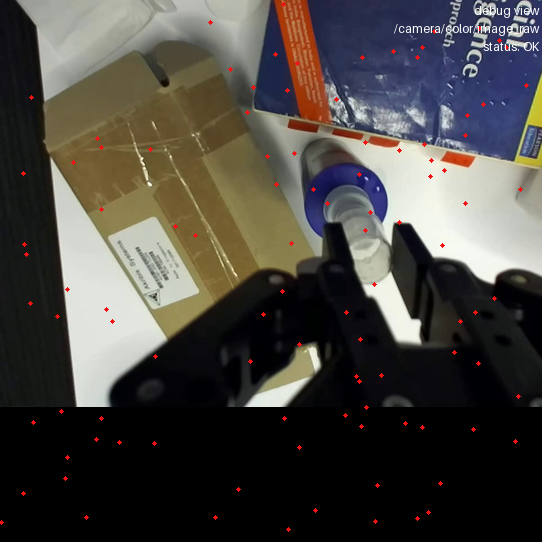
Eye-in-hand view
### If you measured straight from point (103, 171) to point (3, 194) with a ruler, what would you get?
40.9 inches

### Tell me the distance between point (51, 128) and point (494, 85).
13.6 inches

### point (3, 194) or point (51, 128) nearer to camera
point (51, 128)

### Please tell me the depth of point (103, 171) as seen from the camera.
12.7 inches

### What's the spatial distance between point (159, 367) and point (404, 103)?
11.6 inches

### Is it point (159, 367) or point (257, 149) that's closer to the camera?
point (159, 367)

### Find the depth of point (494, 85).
12.6 inches

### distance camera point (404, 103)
12.8 inches

